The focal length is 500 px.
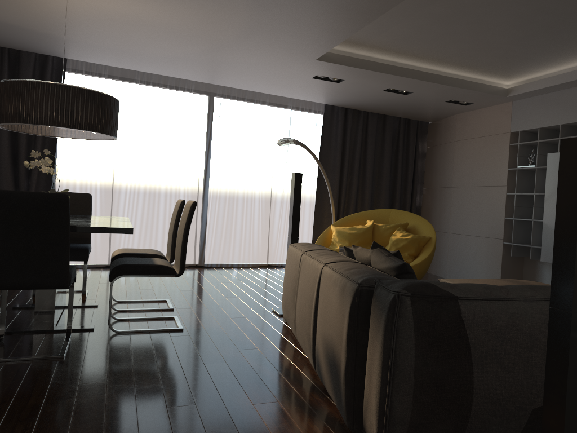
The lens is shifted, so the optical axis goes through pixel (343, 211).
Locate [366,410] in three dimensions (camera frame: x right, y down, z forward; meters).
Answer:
(0.10, 0.82, 2.03)

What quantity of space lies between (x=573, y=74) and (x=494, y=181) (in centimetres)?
177

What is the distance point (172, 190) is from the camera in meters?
6.83

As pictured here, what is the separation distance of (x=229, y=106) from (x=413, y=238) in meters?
3.36

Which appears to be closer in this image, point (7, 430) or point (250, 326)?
point (7, 430)

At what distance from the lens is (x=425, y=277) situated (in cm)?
752

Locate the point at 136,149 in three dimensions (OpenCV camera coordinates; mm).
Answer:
(-2733, -819, 6567)

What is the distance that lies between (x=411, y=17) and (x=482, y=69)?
1.72 metres

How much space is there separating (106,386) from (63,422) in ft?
1.37

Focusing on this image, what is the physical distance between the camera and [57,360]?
286 centimetres

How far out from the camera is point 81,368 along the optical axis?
2.76m

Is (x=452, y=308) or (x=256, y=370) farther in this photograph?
(x=256, y=370)

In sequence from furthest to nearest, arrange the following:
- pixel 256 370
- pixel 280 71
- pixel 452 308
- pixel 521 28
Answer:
pixel 280 71
pixel 521 28
pixel 256 370
pixel 452 308

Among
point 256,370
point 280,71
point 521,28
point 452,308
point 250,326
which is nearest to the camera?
point 452,308

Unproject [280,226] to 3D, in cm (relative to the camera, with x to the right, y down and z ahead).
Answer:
(-97, 24, 765)

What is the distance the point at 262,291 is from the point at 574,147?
14.2 ft

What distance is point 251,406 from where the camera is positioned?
94.3 inches

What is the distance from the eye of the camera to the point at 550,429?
1.68 metres

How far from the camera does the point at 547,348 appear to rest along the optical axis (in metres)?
1.71

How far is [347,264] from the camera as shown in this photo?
106 inches

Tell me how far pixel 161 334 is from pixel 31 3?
116 inches

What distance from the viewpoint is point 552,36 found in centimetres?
460

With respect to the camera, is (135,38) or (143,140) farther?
(143,140)
